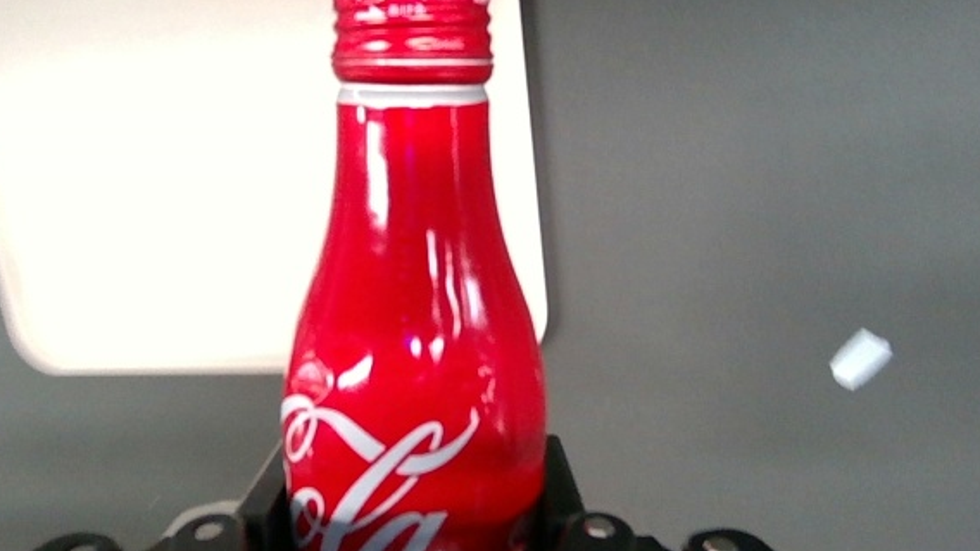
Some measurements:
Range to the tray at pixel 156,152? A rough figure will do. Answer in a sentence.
The distance between the lens and the tray at pixel 156,152 is 42 centimeters.
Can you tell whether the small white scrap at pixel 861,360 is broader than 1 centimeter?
Yes
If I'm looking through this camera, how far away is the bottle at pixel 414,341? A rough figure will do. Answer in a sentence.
Looking through the camera, the bottle at pixel 414,341 is about 10 centimeters away.
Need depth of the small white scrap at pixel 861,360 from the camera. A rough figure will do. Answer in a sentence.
From where the picture was taken, the small white scrap at pixel 861,360 is about 36 centimeters away.
